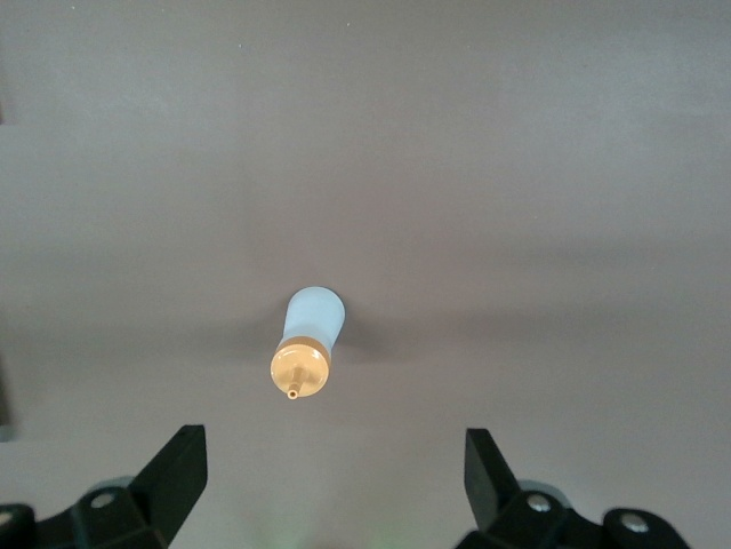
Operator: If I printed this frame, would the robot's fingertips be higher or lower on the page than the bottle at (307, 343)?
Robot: In the frame, the robot's fingertips appear lower than the bottle at (307, 343).
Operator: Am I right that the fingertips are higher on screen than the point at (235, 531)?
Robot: Yes.
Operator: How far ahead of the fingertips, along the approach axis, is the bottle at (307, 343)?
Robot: Something like 237 mm.
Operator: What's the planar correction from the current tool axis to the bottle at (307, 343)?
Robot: Go 42 mm left and 29 mm down.
